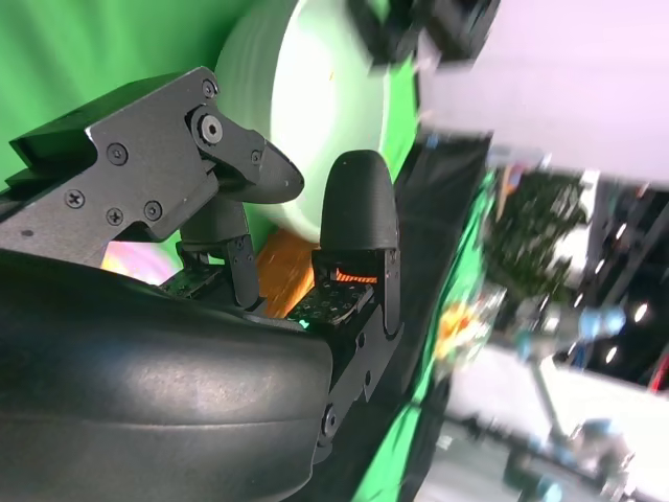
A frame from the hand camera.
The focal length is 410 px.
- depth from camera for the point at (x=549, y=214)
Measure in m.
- 4.365 meters
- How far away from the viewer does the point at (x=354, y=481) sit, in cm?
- 80.3 centimeters
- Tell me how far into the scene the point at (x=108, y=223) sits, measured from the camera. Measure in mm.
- 88 millimeters
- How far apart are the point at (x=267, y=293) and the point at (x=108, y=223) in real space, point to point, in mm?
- 289 millimeters
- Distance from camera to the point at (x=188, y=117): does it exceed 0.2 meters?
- No
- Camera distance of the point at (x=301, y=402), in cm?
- 8.9 centimeters
